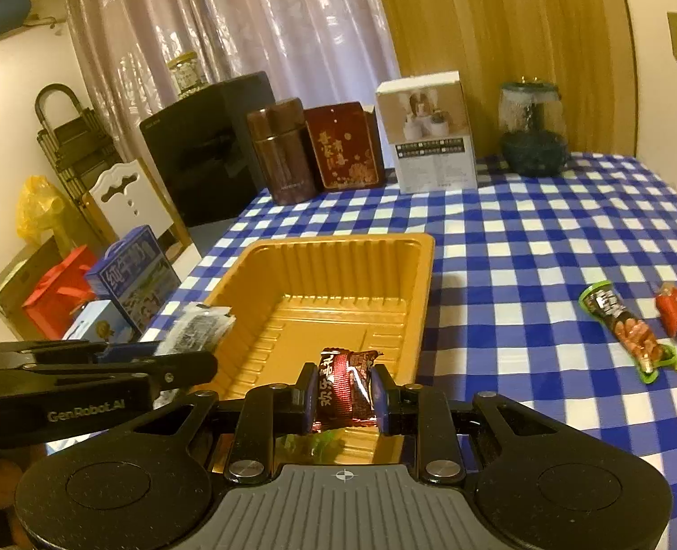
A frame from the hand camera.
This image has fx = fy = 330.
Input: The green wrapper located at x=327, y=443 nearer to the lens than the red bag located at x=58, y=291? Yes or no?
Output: yes
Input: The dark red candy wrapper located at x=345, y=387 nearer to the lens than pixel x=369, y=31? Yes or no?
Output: yes
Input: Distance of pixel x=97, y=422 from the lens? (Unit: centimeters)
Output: 9.3 centimeters
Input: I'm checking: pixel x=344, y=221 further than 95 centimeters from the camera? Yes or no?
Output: no
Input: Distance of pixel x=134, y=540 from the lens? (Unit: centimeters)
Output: 3.1 centimeters
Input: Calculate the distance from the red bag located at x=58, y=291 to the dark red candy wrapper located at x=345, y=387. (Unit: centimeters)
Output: 114.4 centimeters
